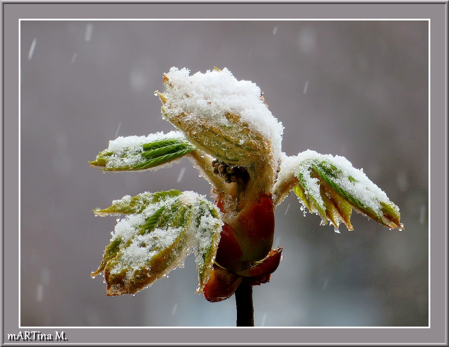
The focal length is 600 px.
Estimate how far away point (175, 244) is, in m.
0.21
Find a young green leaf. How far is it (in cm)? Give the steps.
Location: (335, 189)
Edge pixels: (281, 167), (399, 217)
Size in the image = sqrt((399 - 281)^2 + (217 - 167)^2) = 128 px
Real size: about 4.8 cm
Distance = focal length * real size / size in the image = 600 * 4.8 / 128 = 22.5 cm
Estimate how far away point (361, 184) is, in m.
0.23
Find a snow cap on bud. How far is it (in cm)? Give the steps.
Location: (221, 116)
Edge pixels: (162, 80), (280, 151)
Size in the image = sqrt((280 - 162)^2 + (151 - 80)^2) = 138 px
Real size: about 4.9 cm
Distance = focal length * real size / size in the image = 600 * 4.9 / 138 = 21.3 cm
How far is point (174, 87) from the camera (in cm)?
21.6
